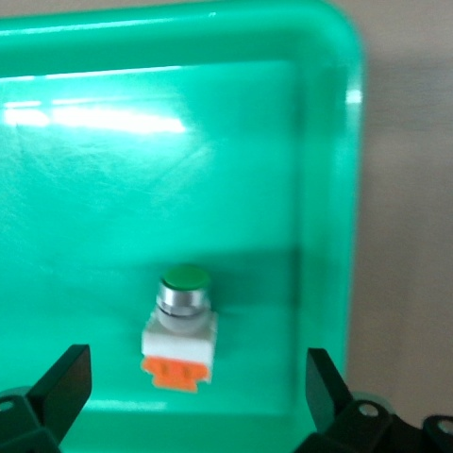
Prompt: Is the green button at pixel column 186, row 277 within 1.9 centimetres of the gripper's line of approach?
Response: No

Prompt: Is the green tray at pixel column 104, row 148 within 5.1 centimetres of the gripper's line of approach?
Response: No

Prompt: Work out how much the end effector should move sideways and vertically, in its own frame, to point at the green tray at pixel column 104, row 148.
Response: 0.050 metres left, 0.102 metres up.

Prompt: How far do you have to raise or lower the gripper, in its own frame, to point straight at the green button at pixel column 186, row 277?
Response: 0.035 metres up.

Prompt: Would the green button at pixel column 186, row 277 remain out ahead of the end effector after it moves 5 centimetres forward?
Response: No

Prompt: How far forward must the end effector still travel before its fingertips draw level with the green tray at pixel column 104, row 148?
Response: 0.033 metres forward.

